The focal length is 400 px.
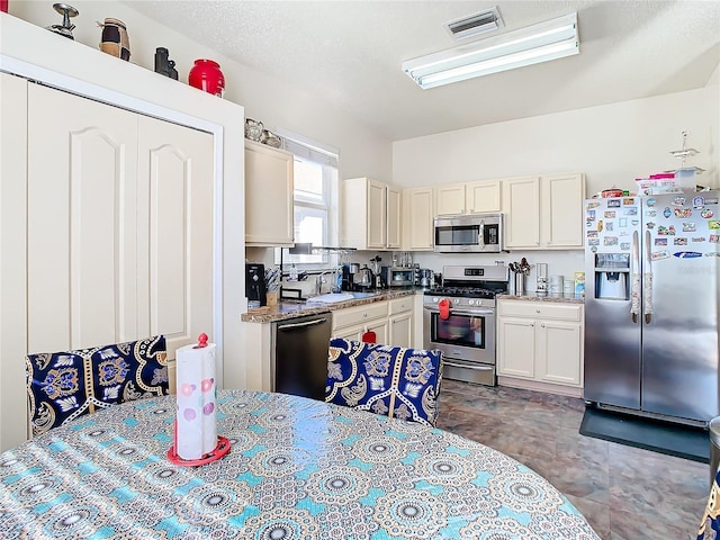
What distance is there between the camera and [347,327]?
329 cm

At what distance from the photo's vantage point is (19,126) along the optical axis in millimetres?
1666

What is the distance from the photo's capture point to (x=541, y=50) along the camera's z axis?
2.68m

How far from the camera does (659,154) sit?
3.80 metres

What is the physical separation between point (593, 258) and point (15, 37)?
12.6ft

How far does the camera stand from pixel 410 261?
5141 millimetres

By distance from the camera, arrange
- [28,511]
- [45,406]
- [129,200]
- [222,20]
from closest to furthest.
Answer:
[28,511], [45,406], [129,200], [222,20]

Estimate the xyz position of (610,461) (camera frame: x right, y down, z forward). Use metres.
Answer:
(1.57, 1.20, 2.52)

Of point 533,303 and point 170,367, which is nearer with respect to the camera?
point 170,367

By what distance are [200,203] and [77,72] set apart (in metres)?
0.83

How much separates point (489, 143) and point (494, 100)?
2.64 ft

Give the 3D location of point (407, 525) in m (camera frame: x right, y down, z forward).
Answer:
(0.09, 0.49, 0.77)

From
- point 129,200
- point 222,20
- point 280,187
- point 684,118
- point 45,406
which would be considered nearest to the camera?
point 45,406

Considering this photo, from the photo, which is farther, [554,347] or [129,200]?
[554,347]

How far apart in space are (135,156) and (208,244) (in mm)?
612

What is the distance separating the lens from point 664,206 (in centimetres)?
308

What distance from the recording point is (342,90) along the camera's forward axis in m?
3.62

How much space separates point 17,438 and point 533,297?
149 inches

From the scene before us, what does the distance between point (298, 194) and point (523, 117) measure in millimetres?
2603

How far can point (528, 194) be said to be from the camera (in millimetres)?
4121

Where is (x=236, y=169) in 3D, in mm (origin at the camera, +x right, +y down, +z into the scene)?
(-795, -650, 2600)

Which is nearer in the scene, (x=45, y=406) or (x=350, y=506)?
(x=350, y=506)

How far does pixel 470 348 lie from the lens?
13.4 ft
